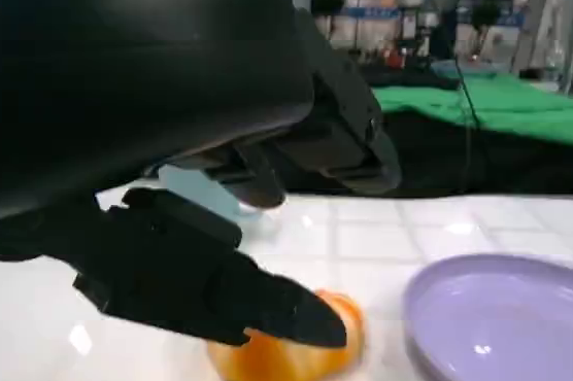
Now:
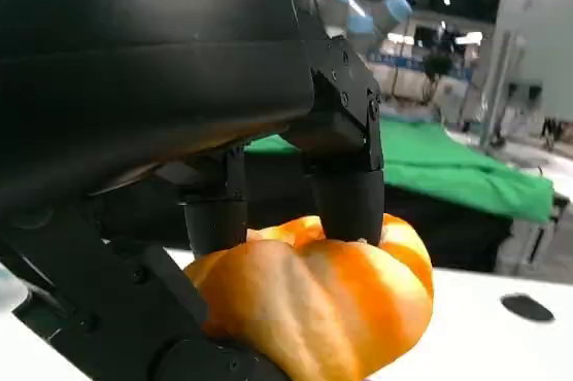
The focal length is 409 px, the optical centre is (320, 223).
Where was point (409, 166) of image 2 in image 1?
[511, 112]
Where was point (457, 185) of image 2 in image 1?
[560, 126]
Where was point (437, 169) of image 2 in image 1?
[539, 113]
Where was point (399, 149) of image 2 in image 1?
[496, 99]
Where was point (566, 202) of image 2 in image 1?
out of view
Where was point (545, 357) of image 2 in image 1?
out of view
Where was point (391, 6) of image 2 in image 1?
out of view
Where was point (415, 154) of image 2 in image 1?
[514, 102]
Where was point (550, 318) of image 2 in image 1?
out of view
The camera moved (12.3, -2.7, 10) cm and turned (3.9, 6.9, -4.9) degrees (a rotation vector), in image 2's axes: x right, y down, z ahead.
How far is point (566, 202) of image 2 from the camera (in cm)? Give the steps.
Same point in image 1: out of view, so can't triangulate
Depth ≈ 70.1 cm
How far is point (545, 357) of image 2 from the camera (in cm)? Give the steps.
Same point in image 1: out of view, so can't triangulate
Depth ≈ 37.5 cm
